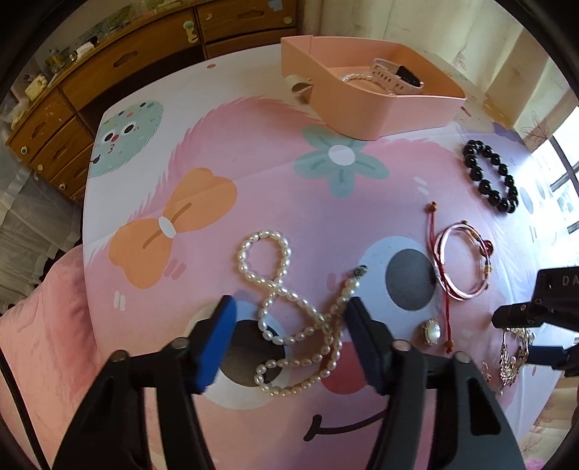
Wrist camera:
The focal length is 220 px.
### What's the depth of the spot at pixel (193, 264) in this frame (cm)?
13.2 cm

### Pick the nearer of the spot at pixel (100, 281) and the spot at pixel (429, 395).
the spot at pixel (429, 395)

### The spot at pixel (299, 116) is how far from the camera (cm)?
17.1 cm

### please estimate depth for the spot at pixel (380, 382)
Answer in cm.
6.3 cm

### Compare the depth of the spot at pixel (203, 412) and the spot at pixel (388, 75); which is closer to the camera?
the spot at pixel (203, 412)

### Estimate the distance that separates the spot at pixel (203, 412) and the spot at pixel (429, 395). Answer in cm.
15.1 cm

